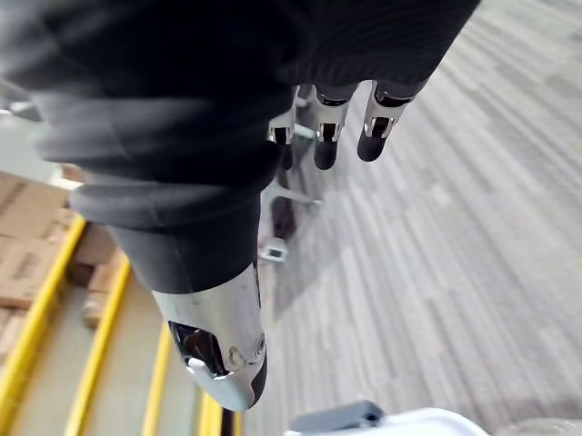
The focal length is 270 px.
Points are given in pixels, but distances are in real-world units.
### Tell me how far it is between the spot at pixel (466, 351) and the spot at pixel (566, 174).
From the spot at pixel (466, 351) to the spot at pixel (566, 174) it is 45.2 cm.

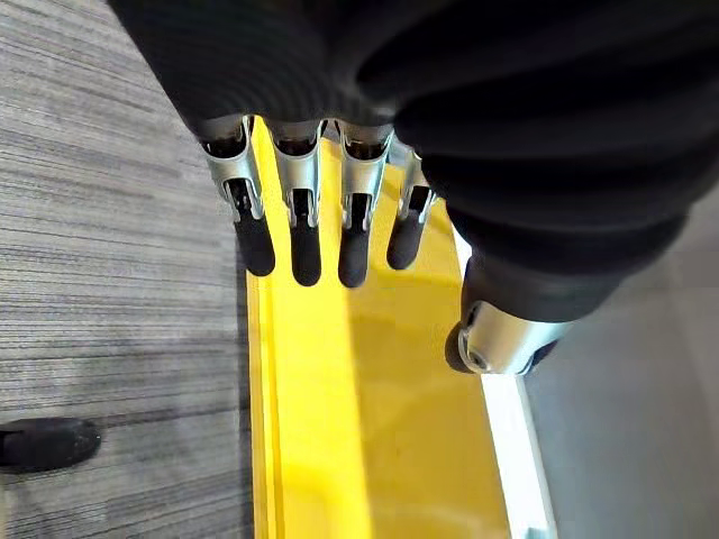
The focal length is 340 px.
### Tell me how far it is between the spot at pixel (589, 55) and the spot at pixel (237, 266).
From the spot at pixel (589, 55) to the spot at pixel (237, 266) it is 67.0 cm.

